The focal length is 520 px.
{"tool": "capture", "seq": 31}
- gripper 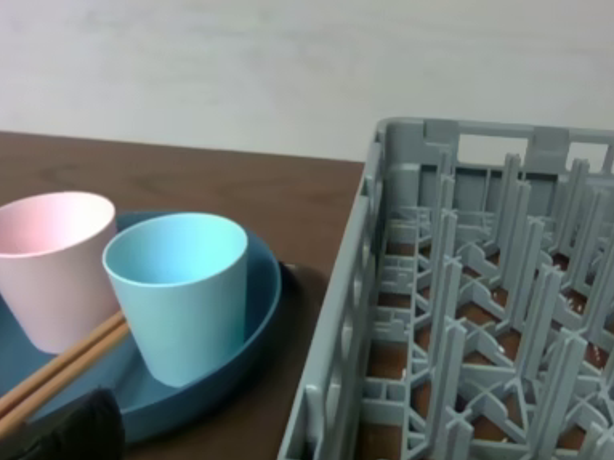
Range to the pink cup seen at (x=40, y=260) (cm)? Along the camera's viewing axis, the pink cup seen at (x=40, y=260) is 30 cm out.
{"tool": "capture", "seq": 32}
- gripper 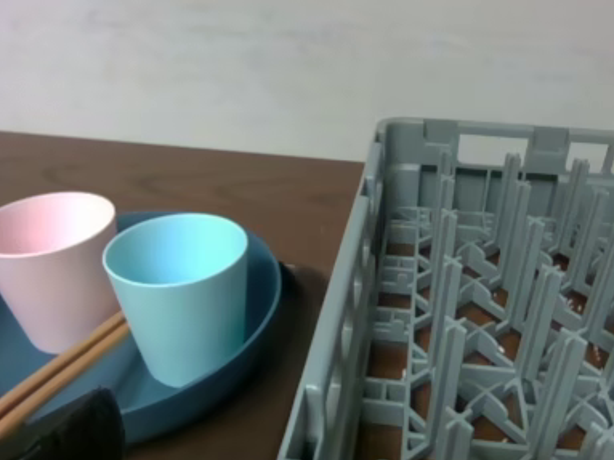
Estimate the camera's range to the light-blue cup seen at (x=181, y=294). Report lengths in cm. The distance from the camera to the light-blue cup seen at (x=181, y=294) is 26 cm.
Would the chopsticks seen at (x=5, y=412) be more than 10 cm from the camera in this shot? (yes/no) Yes
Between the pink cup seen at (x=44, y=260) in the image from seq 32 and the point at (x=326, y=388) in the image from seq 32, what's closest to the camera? Measured from the camera, the closer of the pink cup seen at (x=44, y=260) in the image from seq 32 and the point at (x=326, y=388) in the image from seq 32 is the point at (x=326, y=388) in the image from seq 32.
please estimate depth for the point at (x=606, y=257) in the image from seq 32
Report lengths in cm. The point at (x=606, y=257) in the image from seq 32 appears at a camera distance of 32 cm.
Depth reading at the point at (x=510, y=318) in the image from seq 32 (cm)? The point at (x=510, y=318) in the image from seq 32 appears at a camera distance of 34 cm.
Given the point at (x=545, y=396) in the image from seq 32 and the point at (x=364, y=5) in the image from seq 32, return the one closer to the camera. Between the point at (x=545, y=396) in the image from seq 32 and the point at (x=364, y=5) in the image from seq 32, the one closer to the camera is the point at (x=545, y=396) in the image from seq 32.
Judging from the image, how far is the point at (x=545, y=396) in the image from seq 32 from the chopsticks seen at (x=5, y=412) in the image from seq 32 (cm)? The real-world distance between the point at (x=545, y=396) in the image from seq 32 and the chopsticks seen at (x=5, y=412) in the image from seq 32 is approximately 25 cm.
